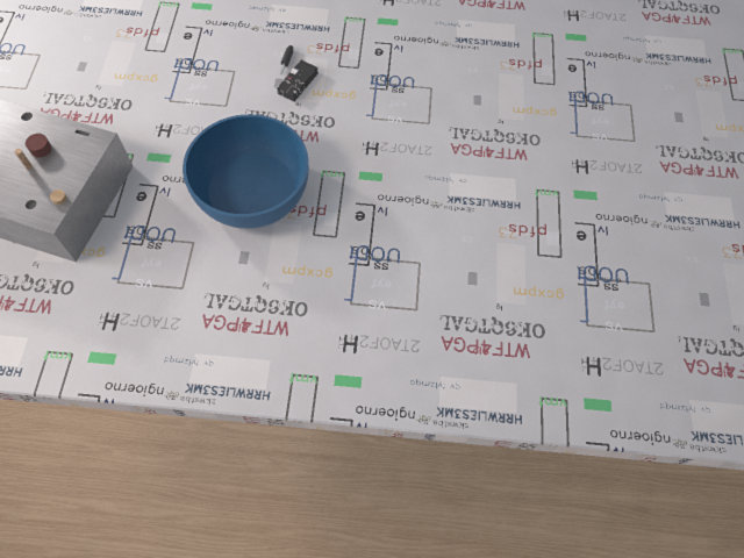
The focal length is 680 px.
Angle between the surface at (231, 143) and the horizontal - 65 degrees
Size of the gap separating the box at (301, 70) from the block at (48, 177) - 20.0 cm
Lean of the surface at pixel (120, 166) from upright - 0 degrees
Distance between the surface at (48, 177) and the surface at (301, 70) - 33.2 cm
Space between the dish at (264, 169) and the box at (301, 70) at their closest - 7.5 cm
